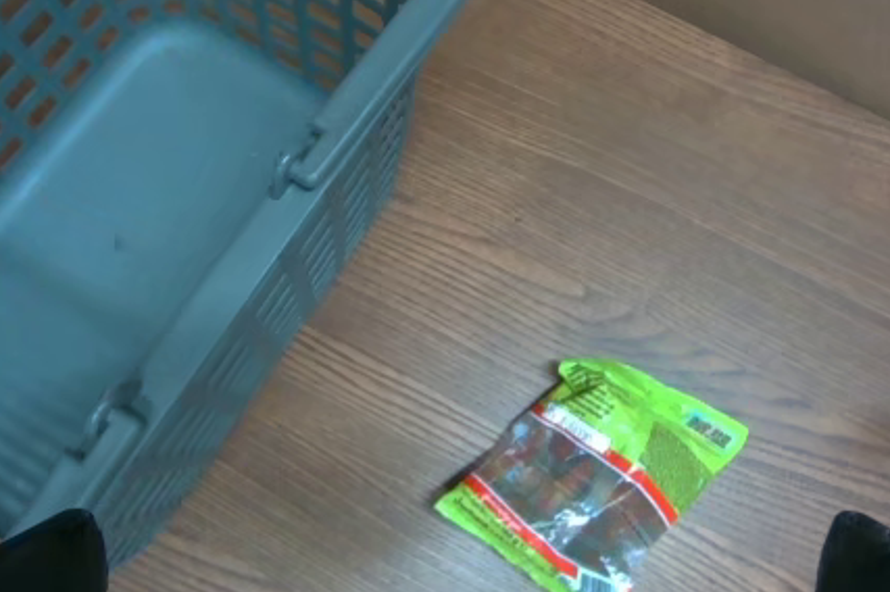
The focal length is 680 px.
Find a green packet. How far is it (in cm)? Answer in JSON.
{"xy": [607, 457], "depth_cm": 44.3}
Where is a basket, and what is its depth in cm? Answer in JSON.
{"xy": [99, 109], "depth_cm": 50.8}
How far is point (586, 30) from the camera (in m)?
0.565
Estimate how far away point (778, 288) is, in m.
0.521
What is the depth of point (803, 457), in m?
0.492
